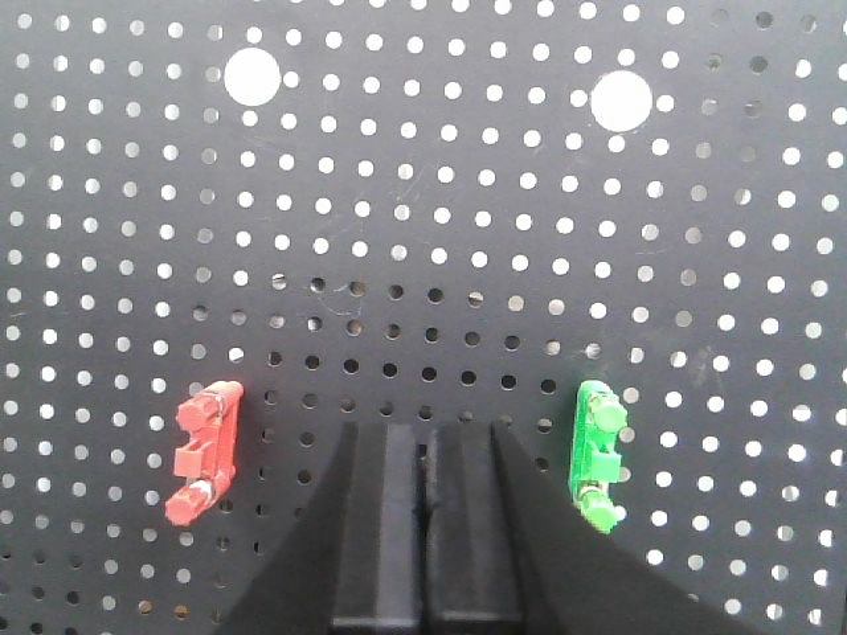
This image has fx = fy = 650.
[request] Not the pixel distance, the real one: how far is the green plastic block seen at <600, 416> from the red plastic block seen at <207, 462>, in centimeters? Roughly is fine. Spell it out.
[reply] fifteen centimetres
